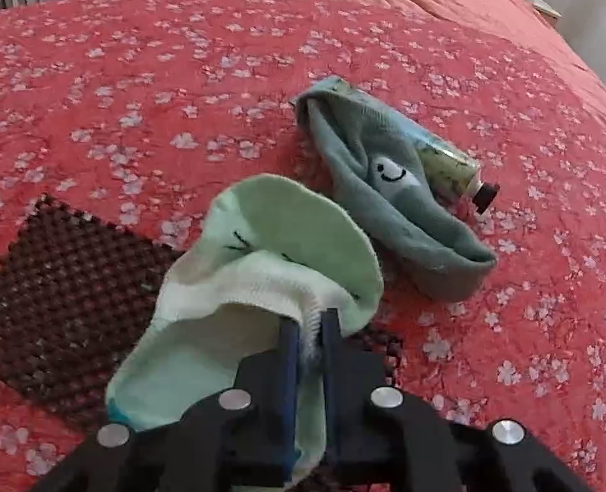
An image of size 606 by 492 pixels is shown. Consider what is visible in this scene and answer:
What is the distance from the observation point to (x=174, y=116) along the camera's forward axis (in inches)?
7.45

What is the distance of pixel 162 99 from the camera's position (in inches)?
7.76

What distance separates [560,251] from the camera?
185 mm

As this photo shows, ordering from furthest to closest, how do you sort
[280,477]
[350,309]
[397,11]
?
[397,11] > [350,309] > [280,477]

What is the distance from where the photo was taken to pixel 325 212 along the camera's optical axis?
13.7 cm

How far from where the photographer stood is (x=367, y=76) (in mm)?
241

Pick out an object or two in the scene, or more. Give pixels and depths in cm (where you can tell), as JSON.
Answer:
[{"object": "grey-blue sock", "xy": [395, 202], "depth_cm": 15.4}, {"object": "tube", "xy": [459, 176], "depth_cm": 17.2}, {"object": "floral red bedspread", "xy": [57, 100], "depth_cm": 18.5}, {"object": "dark mesh mat", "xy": [57, 297]}, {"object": "light green sock", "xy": [248, 297], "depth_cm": 11.5}]

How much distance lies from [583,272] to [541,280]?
39 mm

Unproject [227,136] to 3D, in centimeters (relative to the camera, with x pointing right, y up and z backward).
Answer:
(-3.8, 5.4, -18.7)

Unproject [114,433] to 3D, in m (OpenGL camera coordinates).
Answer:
(-0.038, -0.038, -0.066)

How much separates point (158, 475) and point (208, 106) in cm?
18.1

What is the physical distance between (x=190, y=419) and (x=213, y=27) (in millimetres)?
269

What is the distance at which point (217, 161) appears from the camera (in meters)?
0.18

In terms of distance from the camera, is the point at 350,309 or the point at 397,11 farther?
the point at 397,11

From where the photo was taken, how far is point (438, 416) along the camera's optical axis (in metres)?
0.07

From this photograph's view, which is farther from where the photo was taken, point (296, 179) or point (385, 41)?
point (385, 41)

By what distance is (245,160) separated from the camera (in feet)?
0.59

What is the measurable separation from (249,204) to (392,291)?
66 mm
